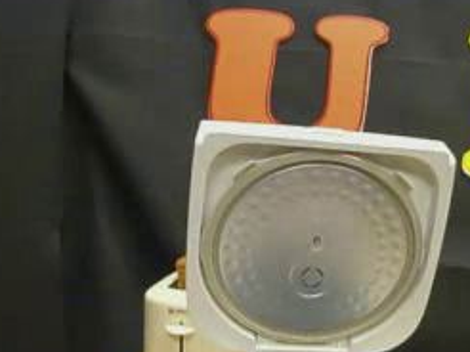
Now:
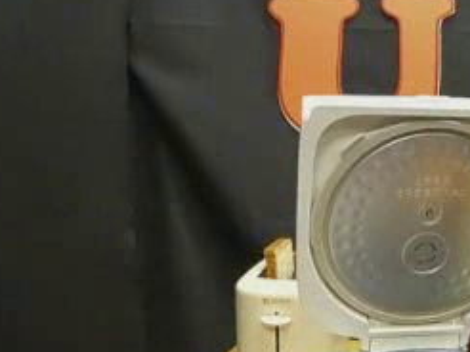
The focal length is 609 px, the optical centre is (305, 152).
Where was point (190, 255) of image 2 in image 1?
[112, 260]
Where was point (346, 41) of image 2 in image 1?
[278, 62]
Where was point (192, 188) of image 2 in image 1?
[119, 196]
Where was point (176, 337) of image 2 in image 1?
[97, 339]
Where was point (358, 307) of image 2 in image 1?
[246, 324]
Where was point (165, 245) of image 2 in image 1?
[89, 249]
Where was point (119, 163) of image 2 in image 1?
[49, 167]
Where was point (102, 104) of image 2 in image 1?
[37, 108]
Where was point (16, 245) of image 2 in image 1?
out of view
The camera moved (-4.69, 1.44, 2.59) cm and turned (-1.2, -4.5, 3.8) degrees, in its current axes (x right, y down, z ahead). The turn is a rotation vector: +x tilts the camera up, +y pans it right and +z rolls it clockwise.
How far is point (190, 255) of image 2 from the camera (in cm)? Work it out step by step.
Match in image 1: (112, 260)
Lens distortion: too large to triangulate
Estimated depth ~ 105.6 cm
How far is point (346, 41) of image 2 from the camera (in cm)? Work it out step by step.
Match in image 1: (278, 62)
Lens distortion: too large to triangulate
Estimated depth ~ 101.8 cm
